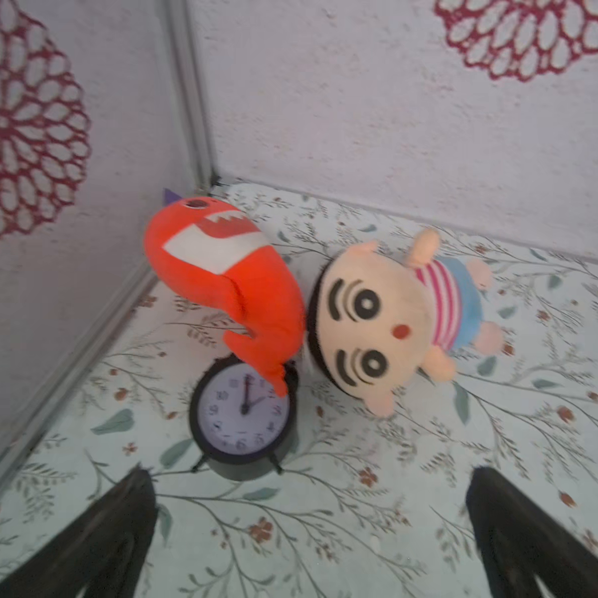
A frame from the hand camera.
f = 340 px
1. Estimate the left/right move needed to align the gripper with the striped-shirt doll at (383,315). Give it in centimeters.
Right by 4.5 cm
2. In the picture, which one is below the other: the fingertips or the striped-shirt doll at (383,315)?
The fingertips
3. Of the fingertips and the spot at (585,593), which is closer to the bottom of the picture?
The spot at (585,593)
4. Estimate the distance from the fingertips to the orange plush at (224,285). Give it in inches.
8.4 in
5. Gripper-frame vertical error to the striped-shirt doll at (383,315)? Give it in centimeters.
Down by 3.6 cm
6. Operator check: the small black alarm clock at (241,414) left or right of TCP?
Left
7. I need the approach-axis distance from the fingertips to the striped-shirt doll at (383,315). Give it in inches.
6.0 in
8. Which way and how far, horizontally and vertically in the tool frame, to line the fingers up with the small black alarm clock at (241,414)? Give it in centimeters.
Left by 6.1 cm, then down by 10.3 cm
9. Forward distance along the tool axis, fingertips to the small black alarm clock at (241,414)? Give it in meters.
0.127 m
